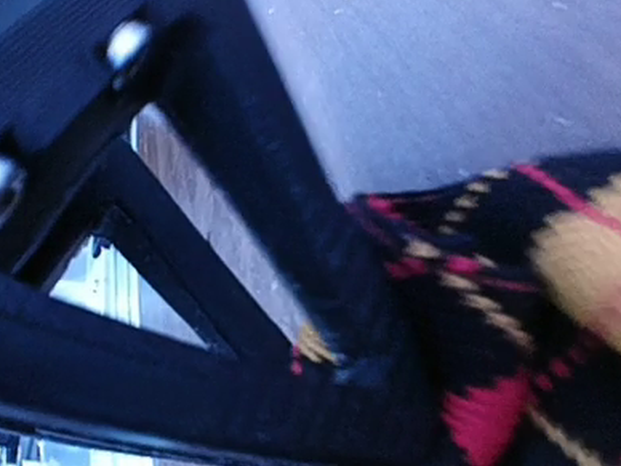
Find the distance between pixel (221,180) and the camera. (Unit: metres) Estimated at 0.069 m.
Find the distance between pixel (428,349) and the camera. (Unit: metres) Estimated at 0.072 m.
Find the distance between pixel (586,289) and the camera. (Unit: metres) Estimated at 0.063 m.
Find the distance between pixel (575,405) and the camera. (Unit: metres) Estimated at 0.063 m.
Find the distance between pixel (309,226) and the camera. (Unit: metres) Estimated at 0.067 m.
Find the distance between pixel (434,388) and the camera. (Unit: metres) Estimated at 0.071 m.
